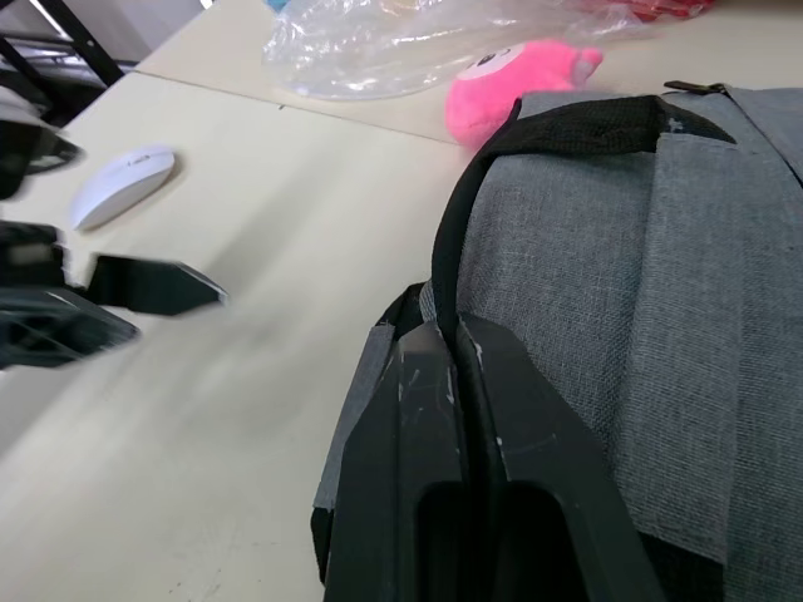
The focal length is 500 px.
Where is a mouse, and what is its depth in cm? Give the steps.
Pixel: (121, 184)
Opposite edges: (71, 217), (173, 151)
Apparent span = √((173 − 71)² + (217 − 151)²) = 121 px
Real span ≈ 10.6 cm
Distance = focal length × real span ÷ apparent span = 500 × 10.6 ÷ 121 = 43.8 cm
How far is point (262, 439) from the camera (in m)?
0.253
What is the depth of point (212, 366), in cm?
29.2
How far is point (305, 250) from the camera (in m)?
0.326
